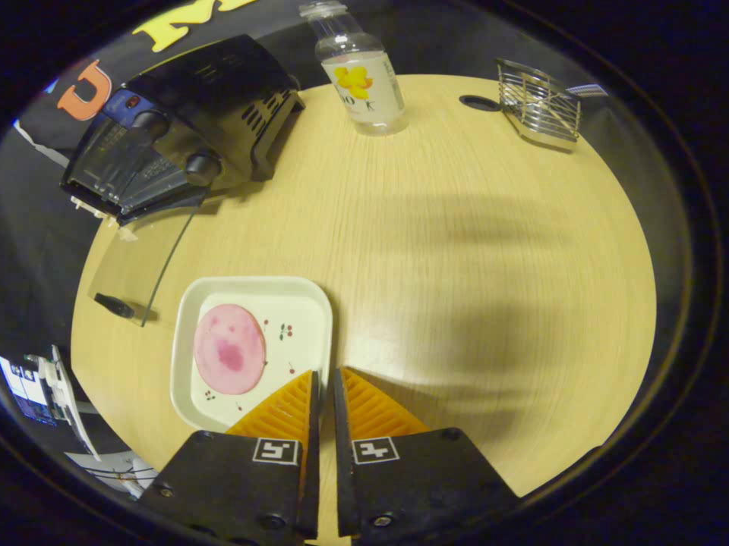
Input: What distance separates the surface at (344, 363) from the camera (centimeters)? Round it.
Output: 14 cm
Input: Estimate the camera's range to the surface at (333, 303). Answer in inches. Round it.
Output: 6 in
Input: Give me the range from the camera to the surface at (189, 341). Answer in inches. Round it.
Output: 6 in
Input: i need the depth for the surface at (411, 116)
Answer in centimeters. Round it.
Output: 22 cm
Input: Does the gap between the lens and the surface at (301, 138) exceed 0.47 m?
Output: no
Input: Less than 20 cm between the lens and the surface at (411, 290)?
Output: yes
